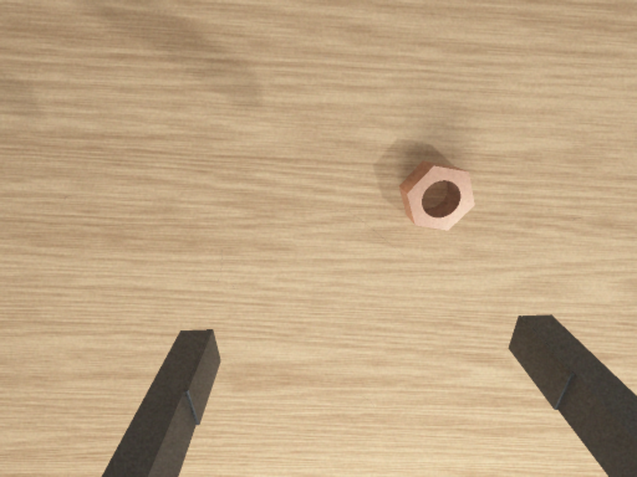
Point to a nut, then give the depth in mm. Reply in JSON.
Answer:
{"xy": [448, 206], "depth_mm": 204}

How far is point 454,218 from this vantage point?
7.76 inches

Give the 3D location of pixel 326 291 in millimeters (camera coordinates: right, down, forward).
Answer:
(6, 41, 241)

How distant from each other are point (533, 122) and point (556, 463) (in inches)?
14.37

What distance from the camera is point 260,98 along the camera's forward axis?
0.19m

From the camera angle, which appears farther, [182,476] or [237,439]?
[182,476]

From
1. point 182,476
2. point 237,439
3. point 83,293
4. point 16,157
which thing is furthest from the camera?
point 182,476

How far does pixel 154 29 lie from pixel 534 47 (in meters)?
0.22

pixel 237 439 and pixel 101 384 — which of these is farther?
pixel 237 439

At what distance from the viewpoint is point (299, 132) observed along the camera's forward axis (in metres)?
0.20

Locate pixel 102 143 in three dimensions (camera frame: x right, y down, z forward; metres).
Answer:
(-0.137, -0.060, 0.195)

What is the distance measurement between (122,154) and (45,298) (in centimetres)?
13.9

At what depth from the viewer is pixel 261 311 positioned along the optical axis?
0.25 m

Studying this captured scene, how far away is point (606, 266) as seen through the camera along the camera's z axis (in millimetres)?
237

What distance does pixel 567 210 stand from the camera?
21.8cm

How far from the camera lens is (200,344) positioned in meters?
0.10

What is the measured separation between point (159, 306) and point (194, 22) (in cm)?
19.7

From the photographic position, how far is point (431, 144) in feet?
0.65
